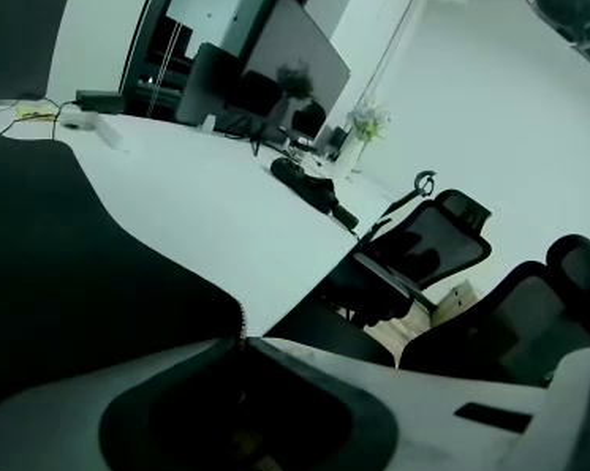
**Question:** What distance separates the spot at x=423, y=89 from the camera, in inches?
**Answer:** 85.7 in.

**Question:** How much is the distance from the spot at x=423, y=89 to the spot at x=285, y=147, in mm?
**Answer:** 2010 mm.

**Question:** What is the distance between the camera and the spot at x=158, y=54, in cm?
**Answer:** 68.9 cm.

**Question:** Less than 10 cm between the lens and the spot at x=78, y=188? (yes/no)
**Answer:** No.

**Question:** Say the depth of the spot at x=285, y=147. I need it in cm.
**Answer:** 116.0 cm.

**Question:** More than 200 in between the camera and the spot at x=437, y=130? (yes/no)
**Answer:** No.

